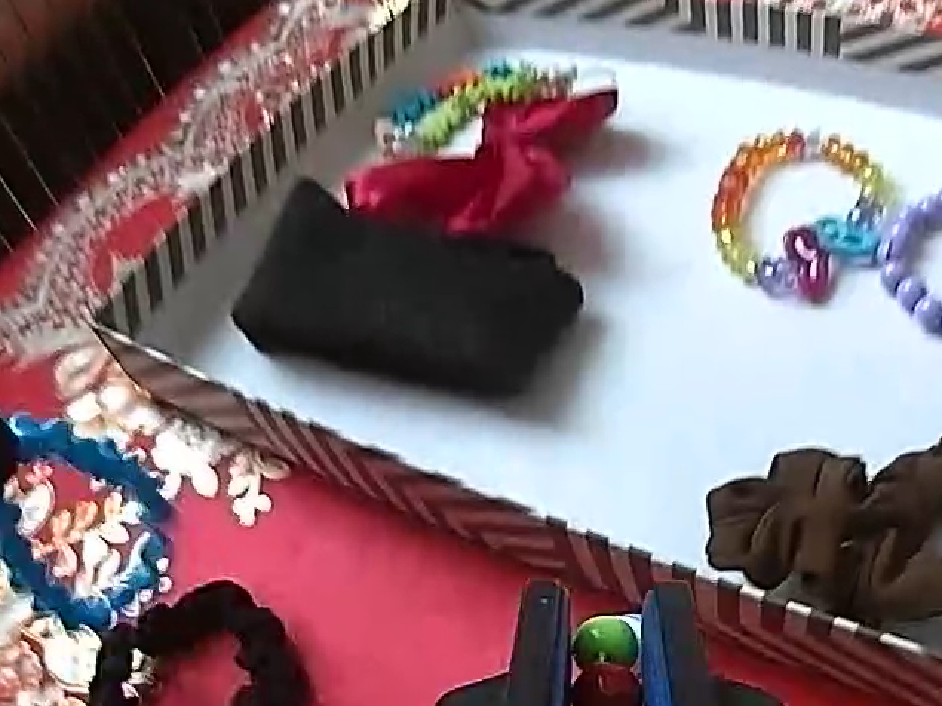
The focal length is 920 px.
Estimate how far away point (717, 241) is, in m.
0.29
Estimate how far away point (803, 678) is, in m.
0.20
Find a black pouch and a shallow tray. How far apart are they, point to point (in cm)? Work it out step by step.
Black pouch: pixel (367, 294), depth ~ 26.5 cm
Shallow tray: pixel (680, 380), depth ~ 26.1 cm
Gap in the image plane ~ 9.5 cm
Depth gap = 26.5 - 26.1 = 0.4 cm
Distance = sqrt(gap in the image plane**2 + depth gap**2) = sqrt(9.5**2 + 0.4**2) = 9.5 cm
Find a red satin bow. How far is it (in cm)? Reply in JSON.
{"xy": [482, 193], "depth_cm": 29.5}
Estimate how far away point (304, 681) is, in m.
0.22
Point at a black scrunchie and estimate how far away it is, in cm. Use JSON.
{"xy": [276, 688], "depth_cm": 20.7}
